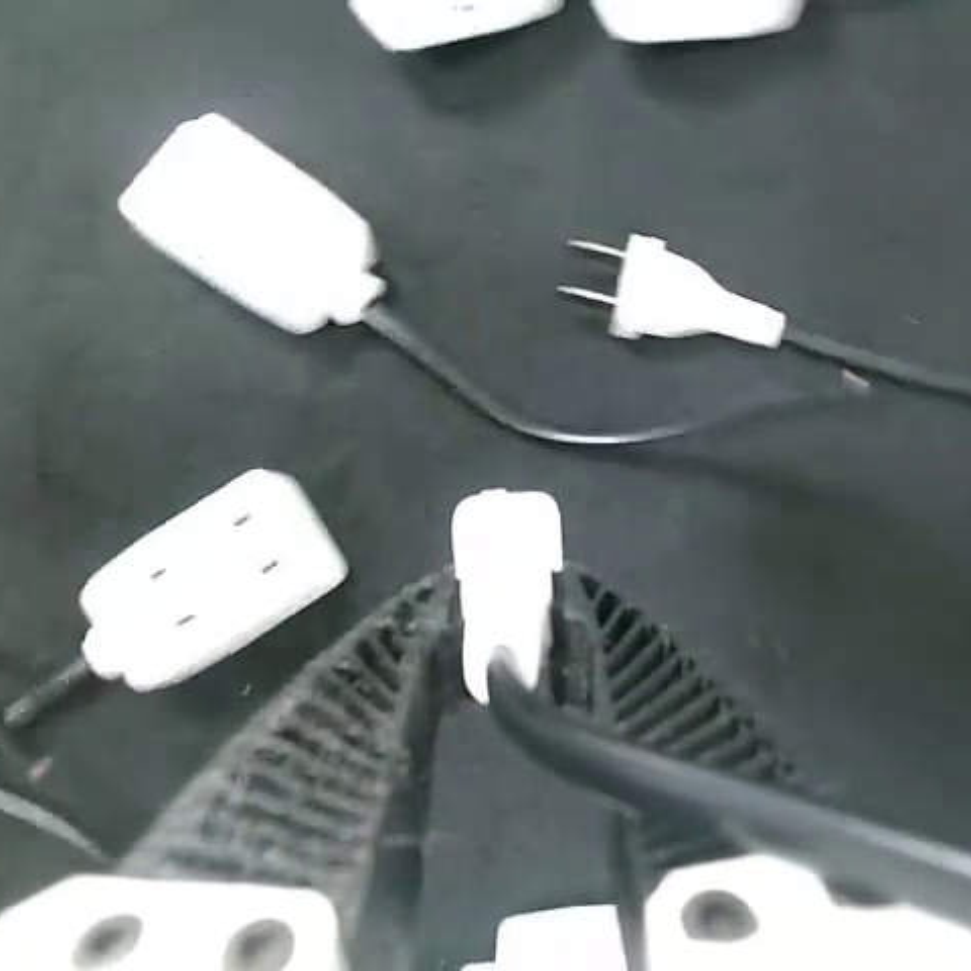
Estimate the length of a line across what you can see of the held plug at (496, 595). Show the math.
Real size ≈ 1.3 cm
Edge pixels: (461, 597), (553, 592)
Apparent size = sqrt((553 - 461)^2 + (597 - 592)^2) = 92 px
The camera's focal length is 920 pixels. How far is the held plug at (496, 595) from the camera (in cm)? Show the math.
Depth = focal length * real size / apparent size = 920 * 1.3 / 92 = 13.0 cm
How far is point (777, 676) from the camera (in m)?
0.215
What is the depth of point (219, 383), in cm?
22.6
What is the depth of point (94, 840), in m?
0.204
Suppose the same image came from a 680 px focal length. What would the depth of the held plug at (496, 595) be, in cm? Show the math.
Depth = focal length * real size / apparent size = 680 * 1.3 / 92 = 9.6 cm
